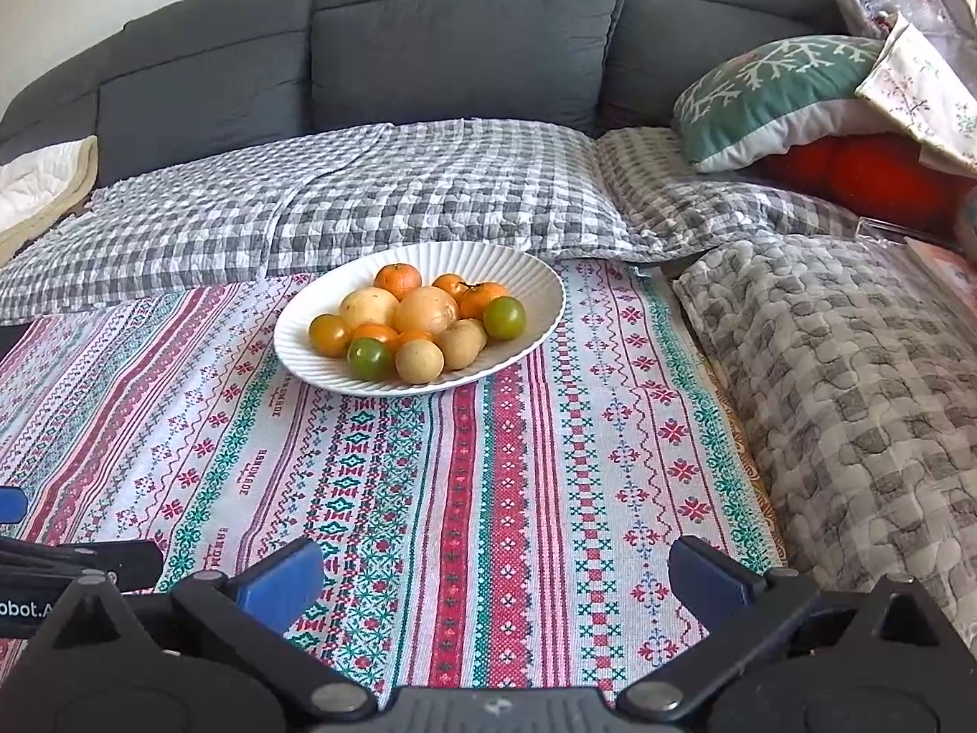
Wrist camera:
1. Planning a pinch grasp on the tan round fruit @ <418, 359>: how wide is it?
2.8 centimeters
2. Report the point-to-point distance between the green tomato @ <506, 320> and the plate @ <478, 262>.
11.9 centimeters
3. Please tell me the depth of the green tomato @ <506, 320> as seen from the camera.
34.3 centimeters
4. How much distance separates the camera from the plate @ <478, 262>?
43.9 centimeters
